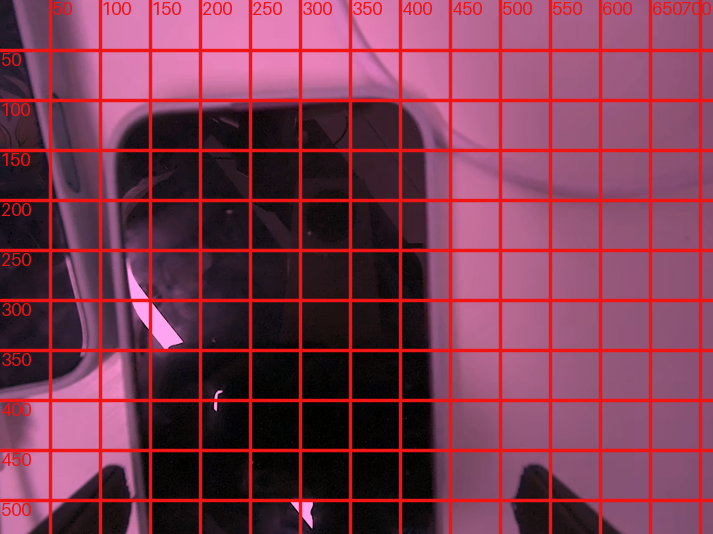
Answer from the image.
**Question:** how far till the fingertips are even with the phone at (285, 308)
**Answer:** 1.7 centimetres

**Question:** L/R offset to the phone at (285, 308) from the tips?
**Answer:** Left by 0.9 centimetres

